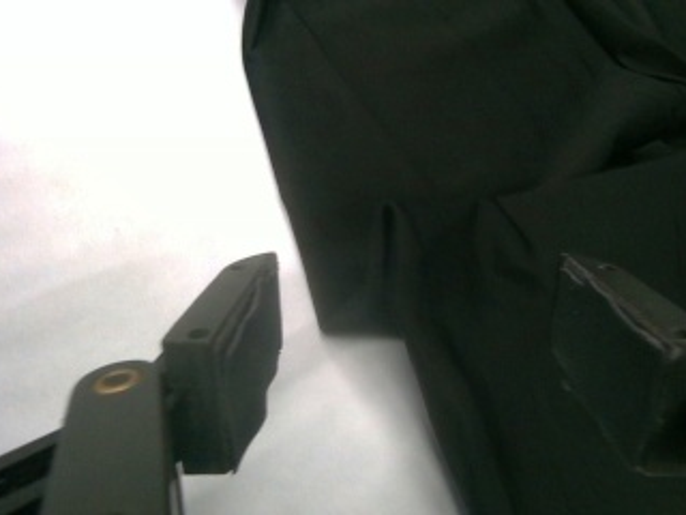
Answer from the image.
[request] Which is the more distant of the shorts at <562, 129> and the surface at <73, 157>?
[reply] shorts at <562, 129>
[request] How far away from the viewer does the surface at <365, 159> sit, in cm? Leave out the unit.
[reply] 17.3
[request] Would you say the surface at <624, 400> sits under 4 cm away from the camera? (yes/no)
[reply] no
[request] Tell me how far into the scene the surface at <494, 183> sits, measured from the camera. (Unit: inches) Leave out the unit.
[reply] 7.2
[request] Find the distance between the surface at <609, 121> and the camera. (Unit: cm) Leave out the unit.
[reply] 21.5
